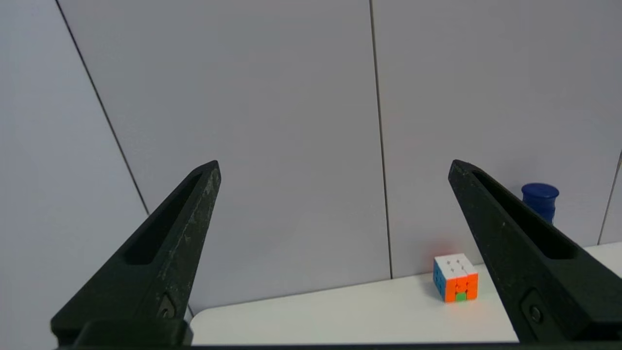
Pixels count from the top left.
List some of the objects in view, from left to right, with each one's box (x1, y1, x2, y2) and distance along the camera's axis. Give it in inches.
1. rubik's cube: [433, 254, 478, 302]; 20.6 in
2. blue bottle: [521, 183, 559, 224]; 19.2 in

